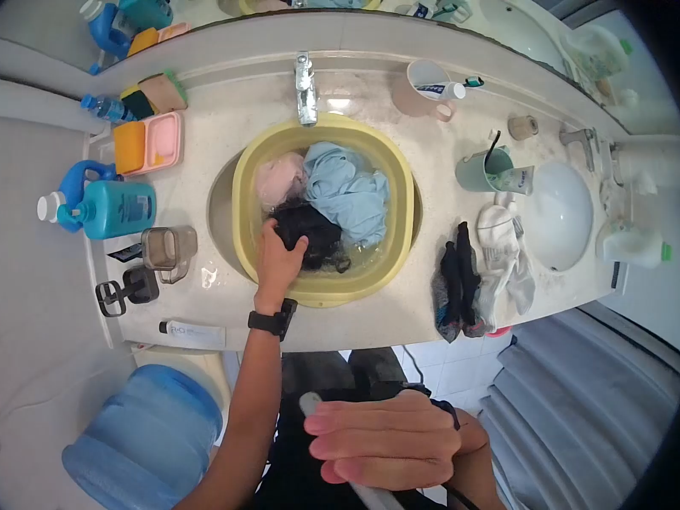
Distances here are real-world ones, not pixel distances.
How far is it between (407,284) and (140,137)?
2.037 feet

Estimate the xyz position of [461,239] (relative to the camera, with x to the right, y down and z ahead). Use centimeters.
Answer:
(24.2, -3.1, 47.9)

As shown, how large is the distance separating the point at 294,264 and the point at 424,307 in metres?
0.29

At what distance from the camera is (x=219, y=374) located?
522mm

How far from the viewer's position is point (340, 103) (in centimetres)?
44.1

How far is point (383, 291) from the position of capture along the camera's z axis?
514mm

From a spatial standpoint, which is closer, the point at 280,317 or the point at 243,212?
the point at 280,317

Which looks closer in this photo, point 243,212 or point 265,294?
point 265,294

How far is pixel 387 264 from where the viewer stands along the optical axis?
51.8 centimetres

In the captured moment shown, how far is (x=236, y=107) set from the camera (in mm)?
422

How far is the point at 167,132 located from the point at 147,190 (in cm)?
12.2

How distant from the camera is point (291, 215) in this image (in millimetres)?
489

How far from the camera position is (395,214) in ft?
1.71

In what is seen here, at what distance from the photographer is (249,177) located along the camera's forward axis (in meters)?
0.47

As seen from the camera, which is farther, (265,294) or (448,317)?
(448,317)

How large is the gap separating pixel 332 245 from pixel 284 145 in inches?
8.92

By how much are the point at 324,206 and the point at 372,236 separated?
0.378 ft

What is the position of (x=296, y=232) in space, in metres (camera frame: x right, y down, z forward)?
(-0.077, -0.041, 0.457)

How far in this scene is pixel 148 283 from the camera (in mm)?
452

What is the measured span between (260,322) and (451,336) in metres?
0.41

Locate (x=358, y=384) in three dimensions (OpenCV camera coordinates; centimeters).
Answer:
(4.8, 28.7, 52.9)
